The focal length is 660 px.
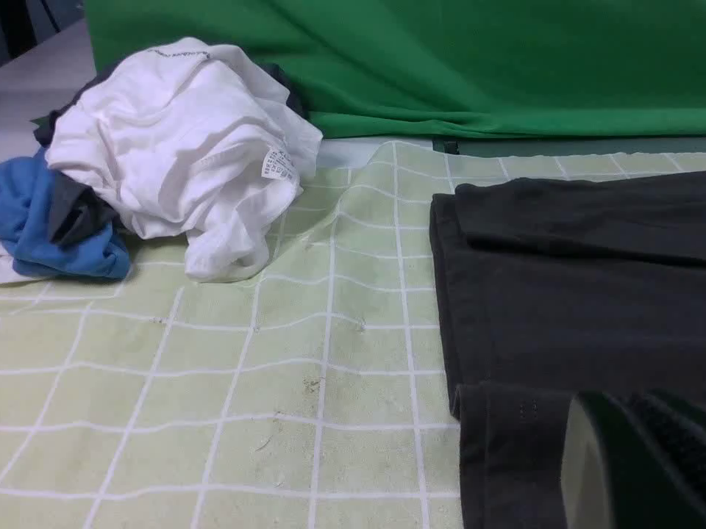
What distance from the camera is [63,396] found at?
0.34m

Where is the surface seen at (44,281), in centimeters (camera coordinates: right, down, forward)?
(-19.9, 1.1, 43.5)

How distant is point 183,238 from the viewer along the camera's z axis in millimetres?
478

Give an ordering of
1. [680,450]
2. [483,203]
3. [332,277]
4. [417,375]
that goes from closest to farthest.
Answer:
[680,450] → [417,375] → [332,277] → [483,203]

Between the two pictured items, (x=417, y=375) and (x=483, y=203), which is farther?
(x=483, y=203)

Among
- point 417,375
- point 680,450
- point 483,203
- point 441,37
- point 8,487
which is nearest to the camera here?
point 680,450

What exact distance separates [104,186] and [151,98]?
76 mm

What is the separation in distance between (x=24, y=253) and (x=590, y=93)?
0.50m

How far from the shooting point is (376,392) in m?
0.34

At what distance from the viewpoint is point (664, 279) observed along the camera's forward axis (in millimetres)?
411

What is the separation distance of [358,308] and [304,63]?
0.32 meters

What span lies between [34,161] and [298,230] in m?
0.19

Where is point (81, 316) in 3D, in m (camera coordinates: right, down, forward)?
(-0.159, 0.030, 0.392)

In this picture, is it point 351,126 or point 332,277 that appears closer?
point 332,277

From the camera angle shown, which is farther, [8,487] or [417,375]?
[417,375]

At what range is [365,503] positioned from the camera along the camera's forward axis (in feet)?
0.92

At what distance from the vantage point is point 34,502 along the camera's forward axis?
286 millimetres

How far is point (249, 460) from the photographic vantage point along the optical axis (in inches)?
11.78

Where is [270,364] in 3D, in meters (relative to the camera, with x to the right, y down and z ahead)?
(-0.044, 0.053, 0.350)

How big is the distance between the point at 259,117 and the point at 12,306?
0.20 metres

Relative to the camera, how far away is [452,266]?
42.6 centimetres

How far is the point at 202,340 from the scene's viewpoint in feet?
1.23

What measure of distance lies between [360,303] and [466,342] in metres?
0.07
